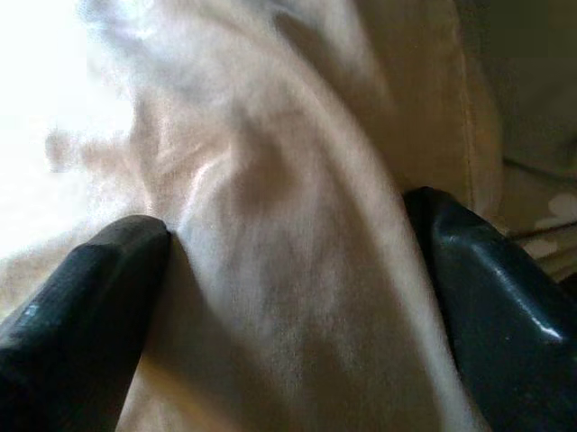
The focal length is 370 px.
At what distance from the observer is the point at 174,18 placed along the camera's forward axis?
0.371 feet

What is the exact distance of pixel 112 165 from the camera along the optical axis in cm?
10.8

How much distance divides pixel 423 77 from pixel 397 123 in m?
0.017

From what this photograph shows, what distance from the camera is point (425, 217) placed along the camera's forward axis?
0.289 feet

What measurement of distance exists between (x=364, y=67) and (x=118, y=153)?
7.5 cm

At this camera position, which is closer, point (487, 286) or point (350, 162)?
point (487, 286)

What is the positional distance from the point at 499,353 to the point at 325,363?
0.033m

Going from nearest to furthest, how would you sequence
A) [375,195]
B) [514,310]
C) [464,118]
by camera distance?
1. [514,310]
2. [375,195]
3. [464,118]

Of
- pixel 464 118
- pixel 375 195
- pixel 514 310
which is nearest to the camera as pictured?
pixel 514 310

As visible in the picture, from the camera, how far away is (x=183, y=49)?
0.111 meters

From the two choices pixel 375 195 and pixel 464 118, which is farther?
pixel 464 118

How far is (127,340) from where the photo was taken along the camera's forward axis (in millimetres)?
74

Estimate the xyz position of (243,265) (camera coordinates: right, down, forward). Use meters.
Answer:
(-0.010, 0.012, 0.084)

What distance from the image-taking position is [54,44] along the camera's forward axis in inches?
5.27

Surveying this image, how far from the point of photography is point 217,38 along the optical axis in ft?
0.351

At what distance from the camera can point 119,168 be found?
0.351 feet

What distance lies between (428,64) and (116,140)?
95 millimetres

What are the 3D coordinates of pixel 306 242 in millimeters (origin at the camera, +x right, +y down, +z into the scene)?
(4, 7, 85)

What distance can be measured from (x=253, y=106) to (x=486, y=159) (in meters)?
0.074

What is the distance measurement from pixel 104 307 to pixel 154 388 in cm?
3.3

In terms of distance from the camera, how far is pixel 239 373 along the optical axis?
7.8 centimetres

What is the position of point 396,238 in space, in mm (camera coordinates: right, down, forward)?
(25, 5, 83)

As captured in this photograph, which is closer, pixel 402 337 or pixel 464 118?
pixel 402 337
